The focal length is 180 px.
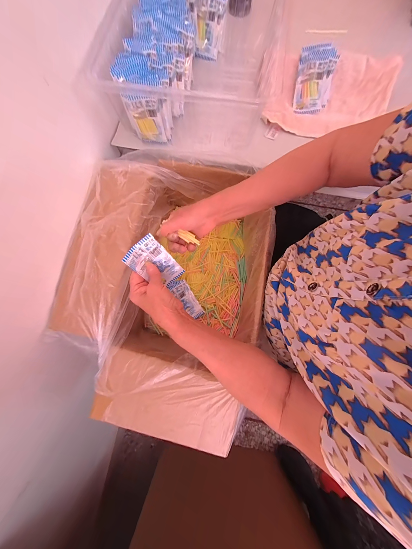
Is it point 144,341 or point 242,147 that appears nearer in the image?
point 144,341

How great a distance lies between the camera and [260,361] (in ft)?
0.897

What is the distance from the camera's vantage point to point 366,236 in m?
0.212

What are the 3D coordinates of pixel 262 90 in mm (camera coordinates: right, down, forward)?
(139, -449, 442)

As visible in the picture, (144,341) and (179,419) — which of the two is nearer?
(179,419)

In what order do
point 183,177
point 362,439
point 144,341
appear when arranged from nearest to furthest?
point 362,439 → point 144,341 → point 183,177

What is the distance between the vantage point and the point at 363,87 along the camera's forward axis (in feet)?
1.462

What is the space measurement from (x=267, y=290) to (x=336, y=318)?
122 millimetres

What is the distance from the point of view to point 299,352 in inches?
10.04

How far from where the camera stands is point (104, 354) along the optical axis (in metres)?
0.308

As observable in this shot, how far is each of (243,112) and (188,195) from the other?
0.808 ft

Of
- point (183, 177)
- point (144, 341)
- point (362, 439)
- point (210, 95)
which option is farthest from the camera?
point (210, 95)

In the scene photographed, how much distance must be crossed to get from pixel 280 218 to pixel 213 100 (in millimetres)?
360

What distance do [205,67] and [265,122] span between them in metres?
0.258

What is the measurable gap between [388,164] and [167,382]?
0.415 meters

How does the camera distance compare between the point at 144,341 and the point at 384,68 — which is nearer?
the point at 144,341

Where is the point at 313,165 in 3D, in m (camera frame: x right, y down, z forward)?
(0.162, -0.165, 0.273)

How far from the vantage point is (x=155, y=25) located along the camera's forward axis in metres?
0.381

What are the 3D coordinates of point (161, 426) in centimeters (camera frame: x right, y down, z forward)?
(-7.3, 25.1, 29.8)

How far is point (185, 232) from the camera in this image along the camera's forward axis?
1.184ft

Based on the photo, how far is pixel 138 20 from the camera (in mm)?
387

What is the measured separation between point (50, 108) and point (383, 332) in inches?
51.59

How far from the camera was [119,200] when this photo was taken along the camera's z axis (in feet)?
1.179
